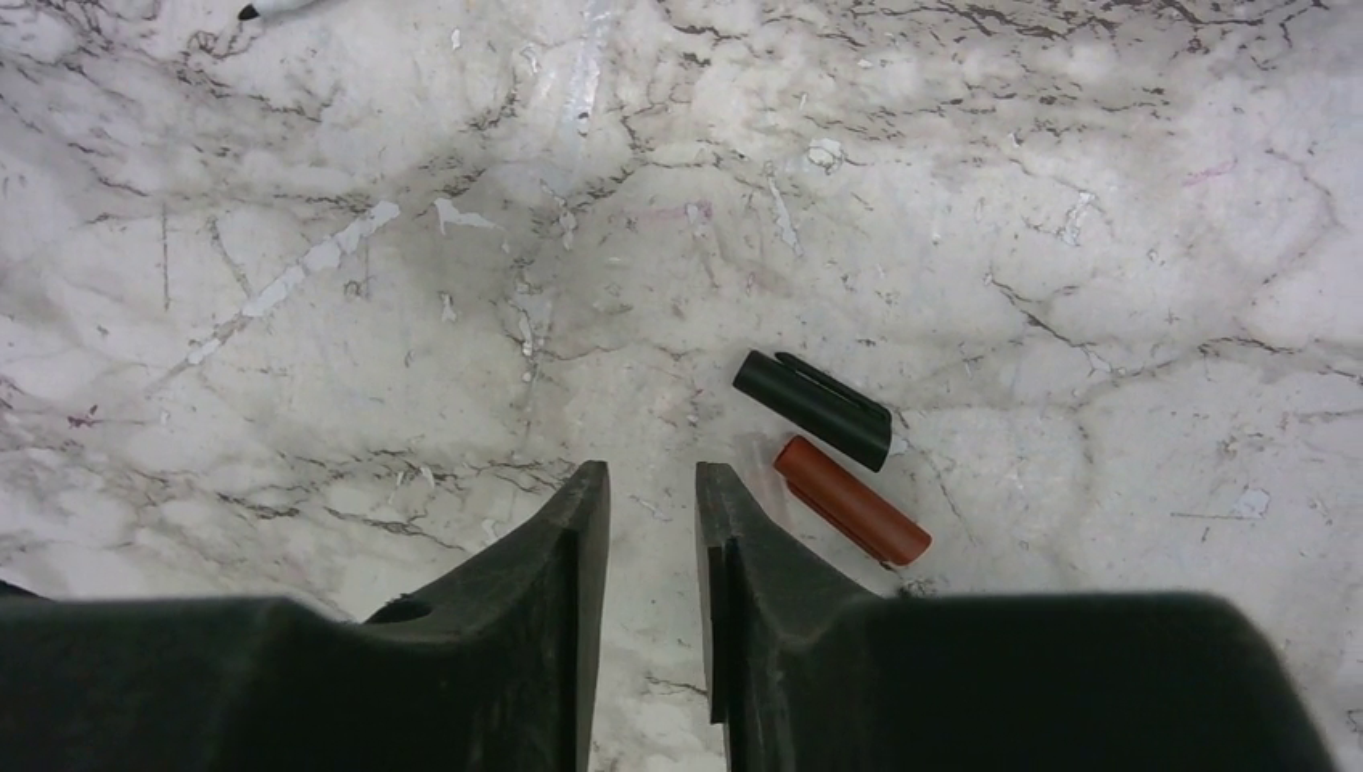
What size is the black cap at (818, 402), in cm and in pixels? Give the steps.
Actual size ≈ 4.1 cm
Opposite edges: (745, 359), (889, 445)
Size in pixels = sqrt((889 - 745)^2 + (445 - 359)^2) = 168 px
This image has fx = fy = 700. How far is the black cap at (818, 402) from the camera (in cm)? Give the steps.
Distance = focal length * actual size / size in pixels = 700 * 4.1 / 168 = 17.1 cm
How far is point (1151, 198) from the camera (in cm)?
15.3
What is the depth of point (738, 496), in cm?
11.9
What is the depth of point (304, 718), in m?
0.04
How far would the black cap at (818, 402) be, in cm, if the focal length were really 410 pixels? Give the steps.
Distance = focal length * actual size / size in pixels = 410 * 4.1 / 168 = 10.0 cm
